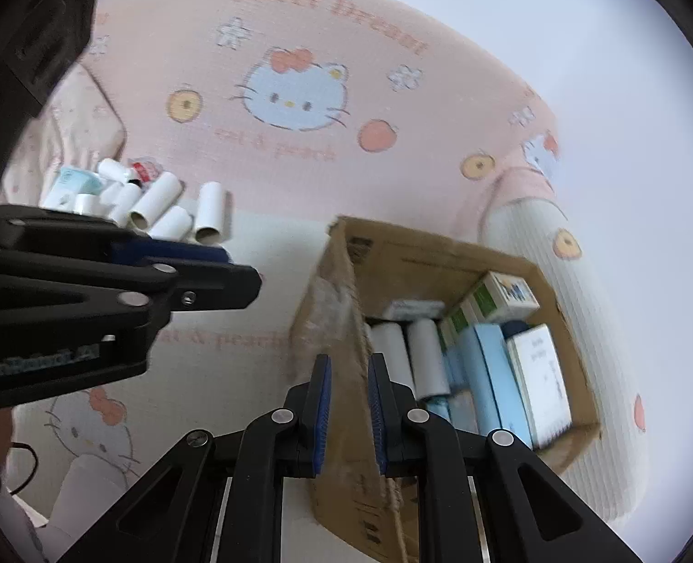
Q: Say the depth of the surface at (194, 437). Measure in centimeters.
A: 6.6 centimeters
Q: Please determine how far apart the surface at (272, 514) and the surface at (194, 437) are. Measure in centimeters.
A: 3.8 centimeters
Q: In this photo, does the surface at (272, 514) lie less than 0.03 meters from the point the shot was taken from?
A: no
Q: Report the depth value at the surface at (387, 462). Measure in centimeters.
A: 6.4 centimeters
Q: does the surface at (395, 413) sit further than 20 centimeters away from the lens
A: no
